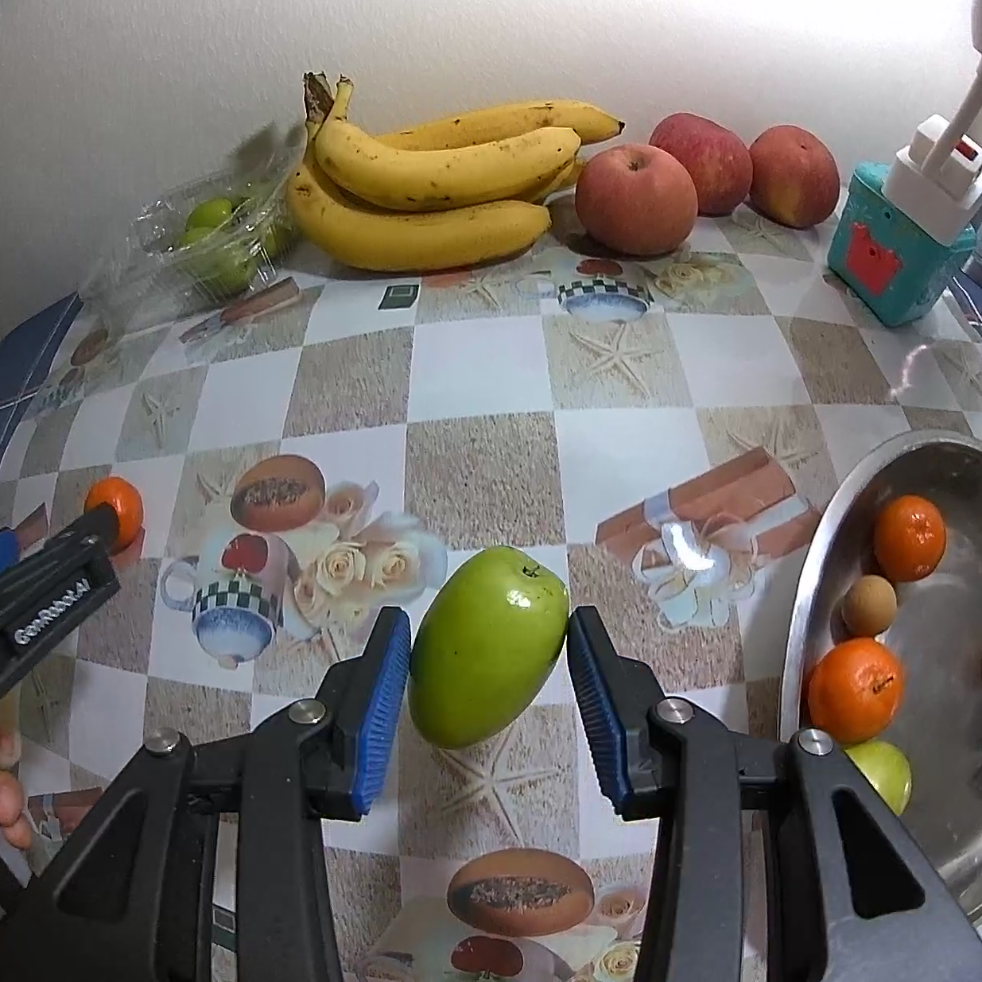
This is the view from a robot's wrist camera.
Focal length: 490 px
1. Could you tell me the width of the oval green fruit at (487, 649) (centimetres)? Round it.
Approximately 3 cm.
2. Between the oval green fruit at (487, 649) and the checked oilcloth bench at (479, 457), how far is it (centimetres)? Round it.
The distance is about 11 cm.
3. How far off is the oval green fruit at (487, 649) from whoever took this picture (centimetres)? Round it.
Looks like 11 cm.
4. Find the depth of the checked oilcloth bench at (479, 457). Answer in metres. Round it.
It's about 0.21 m away.
